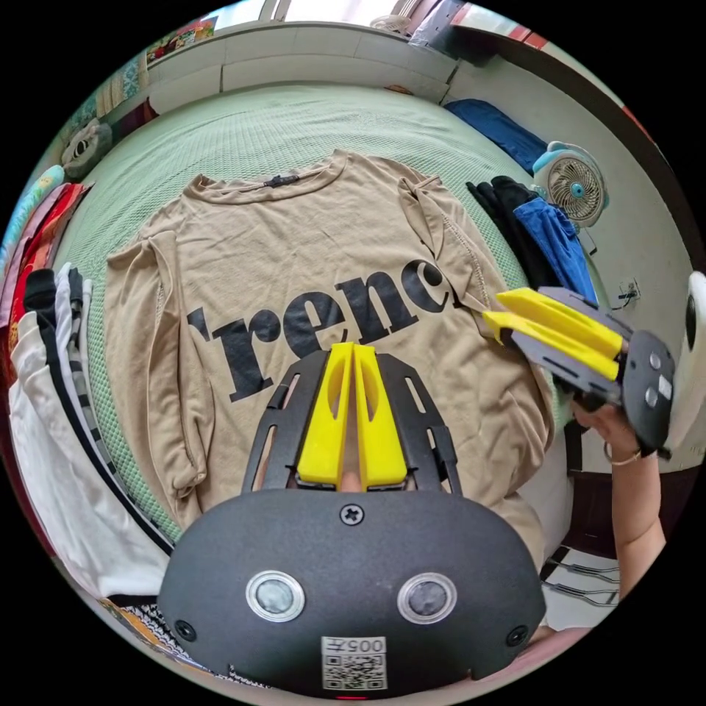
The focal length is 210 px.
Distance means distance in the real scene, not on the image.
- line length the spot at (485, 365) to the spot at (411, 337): 11.3 cm
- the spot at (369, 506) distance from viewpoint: 4.9 cm
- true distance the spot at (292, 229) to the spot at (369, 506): 27.6 cm
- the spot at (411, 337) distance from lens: 23.1 cm
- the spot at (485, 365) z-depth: 24.3 cm
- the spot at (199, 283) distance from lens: 18.1 cm
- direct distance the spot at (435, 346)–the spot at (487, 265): 17.2 cm
